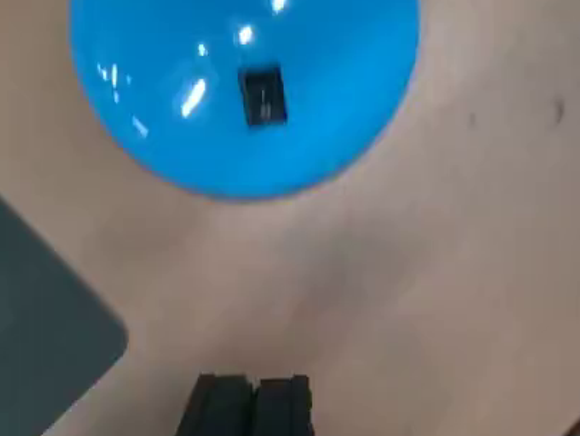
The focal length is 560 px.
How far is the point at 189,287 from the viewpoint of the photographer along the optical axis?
22.5 centimetres

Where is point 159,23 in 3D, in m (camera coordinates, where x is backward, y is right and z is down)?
(-0.216, -0.051, -0.075)

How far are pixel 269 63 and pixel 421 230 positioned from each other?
0.09 metres

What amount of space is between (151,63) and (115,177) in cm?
4.7

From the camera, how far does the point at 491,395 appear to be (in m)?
0.23

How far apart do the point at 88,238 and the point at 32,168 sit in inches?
1.44

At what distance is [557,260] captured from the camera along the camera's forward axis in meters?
0.23

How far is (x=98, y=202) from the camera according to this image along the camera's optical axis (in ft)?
0.74

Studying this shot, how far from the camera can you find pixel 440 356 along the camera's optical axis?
0.23 m

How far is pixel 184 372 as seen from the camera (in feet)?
0.73

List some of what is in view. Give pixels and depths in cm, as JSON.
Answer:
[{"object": "small dark switch", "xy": [264, 96], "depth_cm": 21.4}]

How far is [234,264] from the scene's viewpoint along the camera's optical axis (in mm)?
226

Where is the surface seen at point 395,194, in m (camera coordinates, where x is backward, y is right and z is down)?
(-0.229, 0.044, -0.010)

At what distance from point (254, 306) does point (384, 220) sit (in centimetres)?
6.4

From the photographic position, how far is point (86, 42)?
0.708 feet
